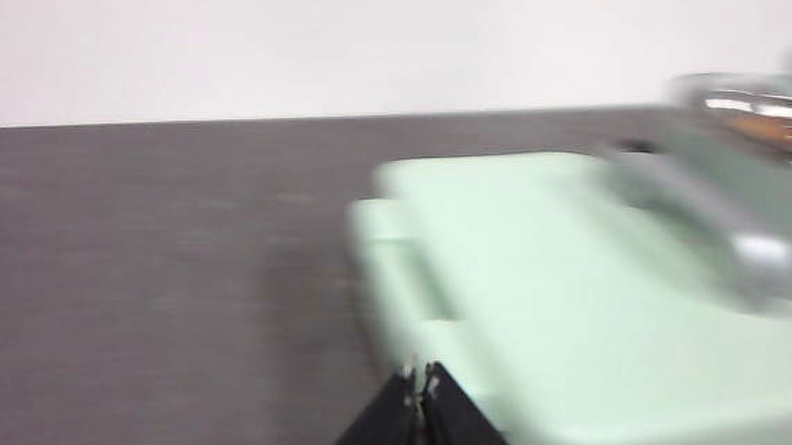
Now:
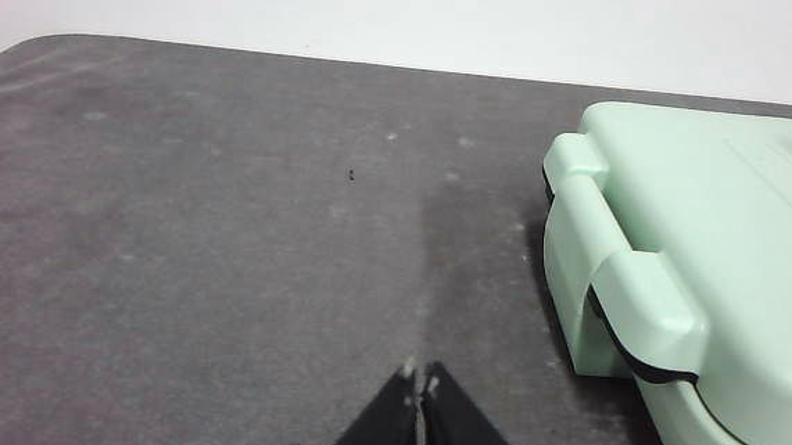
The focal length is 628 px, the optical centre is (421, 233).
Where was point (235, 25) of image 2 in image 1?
[34, 103]
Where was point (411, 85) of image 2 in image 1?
[234, 141]
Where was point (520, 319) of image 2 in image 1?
[352, 381]
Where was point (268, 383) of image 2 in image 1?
out of view
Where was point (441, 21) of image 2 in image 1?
[255, 73]
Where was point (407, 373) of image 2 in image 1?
on the gripper
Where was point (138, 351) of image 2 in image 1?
out of view
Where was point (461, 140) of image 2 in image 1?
[287, 197]
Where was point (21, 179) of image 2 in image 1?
out of view
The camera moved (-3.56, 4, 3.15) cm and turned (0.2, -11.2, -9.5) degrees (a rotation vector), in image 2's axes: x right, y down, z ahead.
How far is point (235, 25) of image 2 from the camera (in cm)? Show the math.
Same point in image 1: (34, 103)
Lens distortion: small
Without the rotation = (34, 103) rotated by (-0.2, 11.2, 9.5) degrees = (210, 70)
Disparity in y = 70 − 25 = 45 px
Pixels from centre = 70 − 233 = -163 px
Depth = (focal length × move down − pixels from centre × move ahead) ÷ disparity = (628 × 4 − (-163) × 3.15) ÷ 45 = (2512 − (-513.45)) ÷ 45 = 3025.45 ÷ 45 = 67.2 cm
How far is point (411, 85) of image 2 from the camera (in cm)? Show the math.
Same point in image 1: (234, 141)
Lens distortion: small
Without the rotation = (234, 141) rotated by (-0.2, 11.2, 9.5) degrees = (378, 128)
Disparity in y = 128 − 85 = 43 px
Pixels from centre = 128 − 233 = -105 px
Depth = (focal length × move down − pixels from centre × move ahead) ÷ disparity = (628 × 4 − (-105) × 3.15) ÷ 43 = (2512 − (-330.75)) ÷ 43 = 2842.75 ÷ 43 = 66.1 cm
